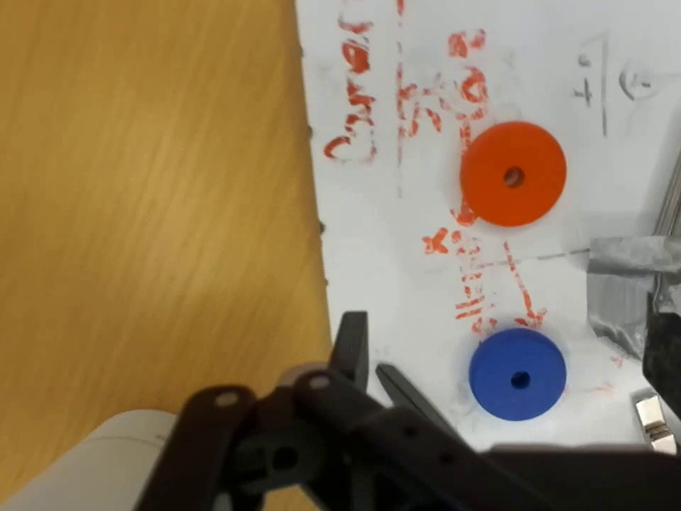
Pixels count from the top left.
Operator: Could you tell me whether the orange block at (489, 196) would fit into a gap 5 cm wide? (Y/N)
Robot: Y.
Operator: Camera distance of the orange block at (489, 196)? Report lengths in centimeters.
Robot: I'd estimate 18.5 cm.
